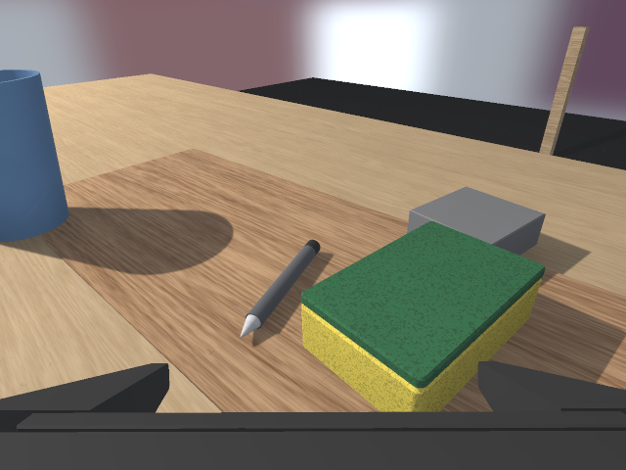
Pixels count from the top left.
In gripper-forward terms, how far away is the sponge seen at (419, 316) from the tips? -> 38 millimeters.
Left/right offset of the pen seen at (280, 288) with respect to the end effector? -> Estimate: 24 millimeters to the left.
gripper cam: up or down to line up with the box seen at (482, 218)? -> Up.
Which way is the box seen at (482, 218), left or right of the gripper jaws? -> My answer: right.
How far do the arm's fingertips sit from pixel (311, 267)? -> The fingertips are 134 millimeters from pixel (311, 267).
